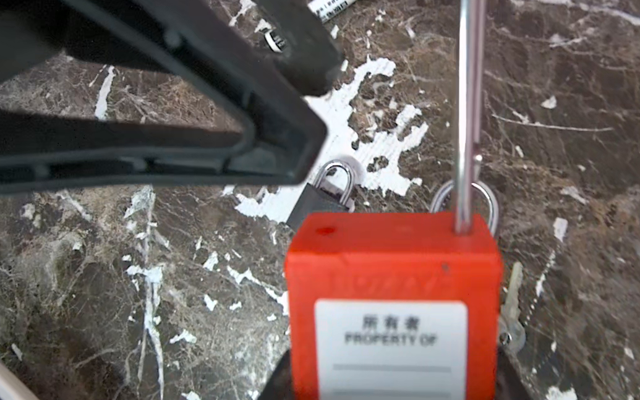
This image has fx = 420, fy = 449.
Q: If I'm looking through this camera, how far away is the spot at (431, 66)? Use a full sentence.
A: The camera depth at the spot at (431, 66) is 25.6 centimetres.
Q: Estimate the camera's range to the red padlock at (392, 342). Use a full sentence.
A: From the look of it, the red padlock at (392, 342) is 7.7 centimetres from the camera.
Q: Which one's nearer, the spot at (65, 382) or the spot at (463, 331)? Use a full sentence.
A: Looking at the spot at (65, 382) and the spot at (463, 331), the camera sits closer to the spot at (463, 331).
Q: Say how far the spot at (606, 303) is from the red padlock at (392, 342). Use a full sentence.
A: Measured in 3D, the distance from the spot at (606, 303) to the red padlock at (392, 342) is 18.4 centimetres.
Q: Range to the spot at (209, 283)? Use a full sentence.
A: Measured from the camera, the spot at (209, 283) is 30.3 centimetres away.
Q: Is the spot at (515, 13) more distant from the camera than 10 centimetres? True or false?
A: true
